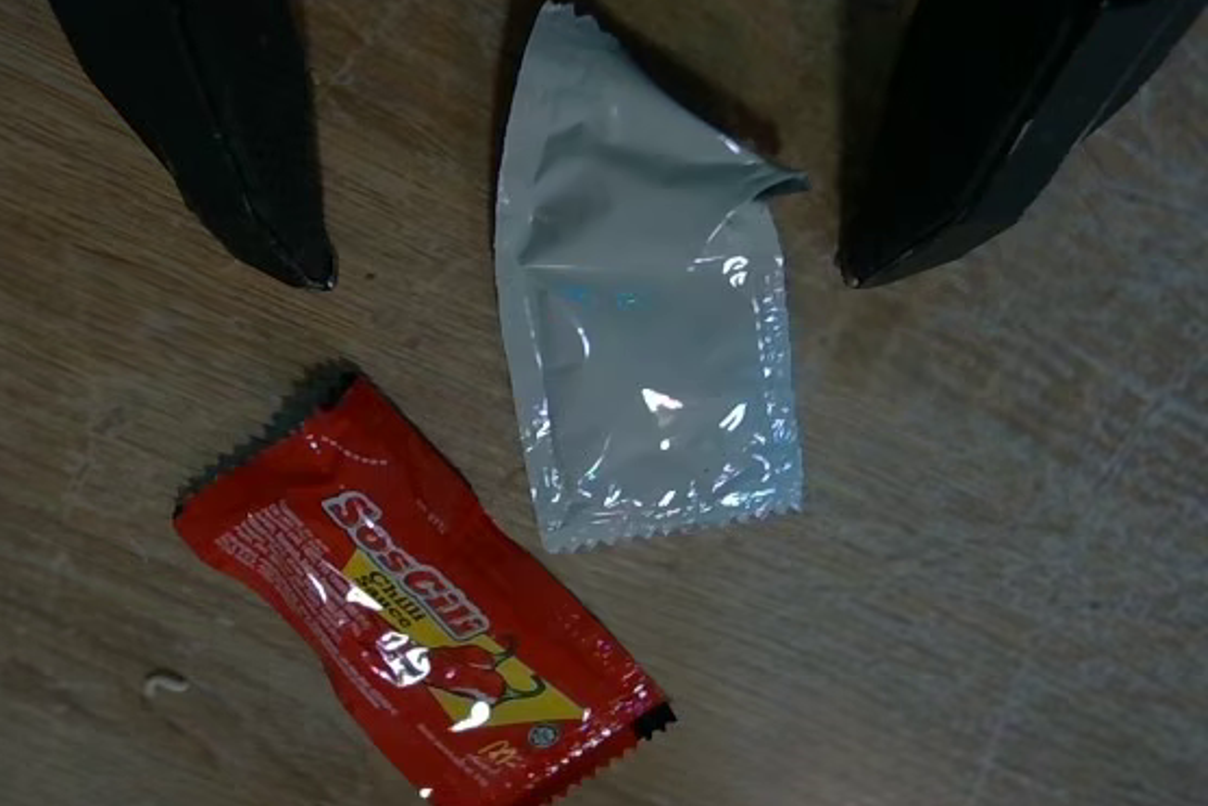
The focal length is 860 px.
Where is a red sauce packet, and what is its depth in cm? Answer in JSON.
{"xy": [466, 661], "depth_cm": 12.4}
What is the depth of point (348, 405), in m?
0.11
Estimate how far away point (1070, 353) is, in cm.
11.5
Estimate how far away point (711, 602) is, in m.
0.13
